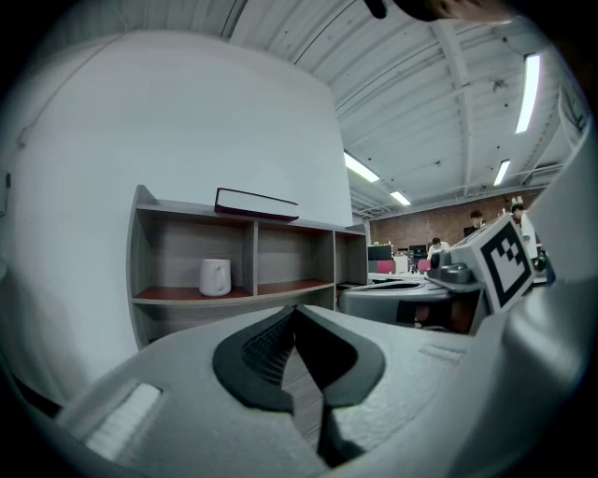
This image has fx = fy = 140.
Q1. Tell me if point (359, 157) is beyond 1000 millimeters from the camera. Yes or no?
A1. Yes.

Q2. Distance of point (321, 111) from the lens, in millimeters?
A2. 862

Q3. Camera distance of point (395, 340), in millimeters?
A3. 49

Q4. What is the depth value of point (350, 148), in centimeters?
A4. 207.0

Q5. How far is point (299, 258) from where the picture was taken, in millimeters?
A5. 596

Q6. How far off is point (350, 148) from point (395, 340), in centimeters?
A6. 268.8

